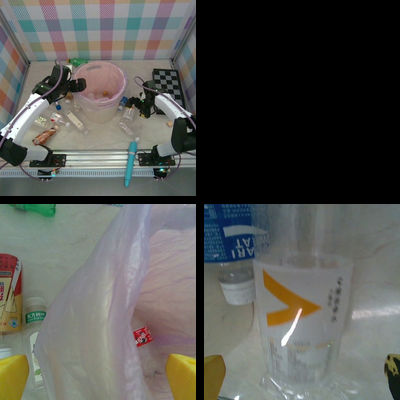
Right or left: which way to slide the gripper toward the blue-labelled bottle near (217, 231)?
left
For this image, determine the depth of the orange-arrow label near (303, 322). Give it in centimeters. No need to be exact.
9 cm
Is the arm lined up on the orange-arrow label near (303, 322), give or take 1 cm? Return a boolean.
false
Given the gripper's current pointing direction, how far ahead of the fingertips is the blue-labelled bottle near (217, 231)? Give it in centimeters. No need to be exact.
4 cm
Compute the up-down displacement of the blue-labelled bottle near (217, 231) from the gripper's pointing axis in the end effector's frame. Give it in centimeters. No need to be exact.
7 cm up
